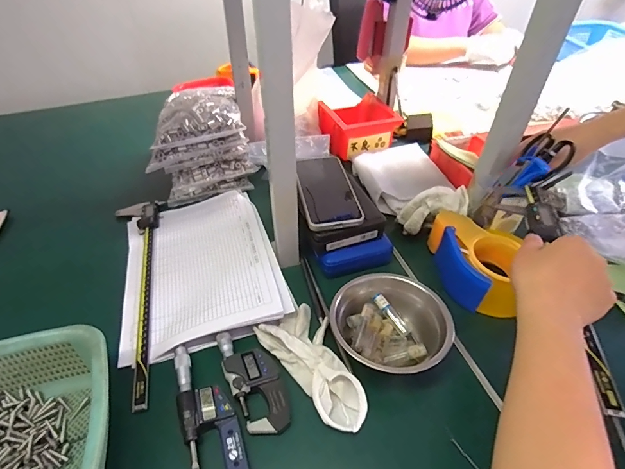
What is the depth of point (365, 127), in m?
0.73
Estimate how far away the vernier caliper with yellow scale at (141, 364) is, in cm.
53.0
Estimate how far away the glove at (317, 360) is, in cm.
41.4
